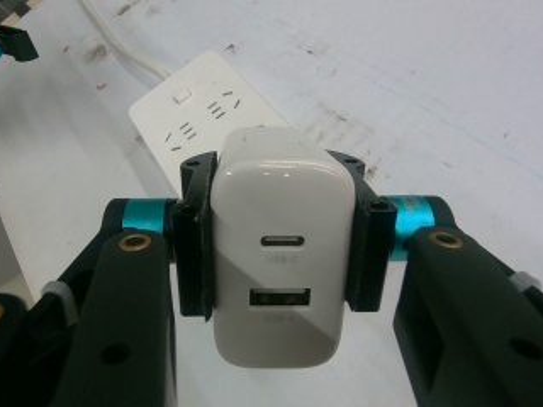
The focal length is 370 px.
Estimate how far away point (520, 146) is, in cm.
22.0
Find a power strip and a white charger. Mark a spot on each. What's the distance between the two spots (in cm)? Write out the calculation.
Power strip: at (206, 104), depth ≈ 27.2 cm
White charger: at (282, 187), depth ≈ 8.3 cm
Gap in the image plane ≈ 7.7 cm
Depth gap = 27.2 - 8.3 = 18.9 cm
Distance = sqrt(gap in the image plane^2 + depth gap^2) = sqrt(7.7^2 + 18.9^2) = 20.4 cm
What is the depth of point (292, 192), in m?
0.083
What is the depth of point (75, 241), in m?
0.292
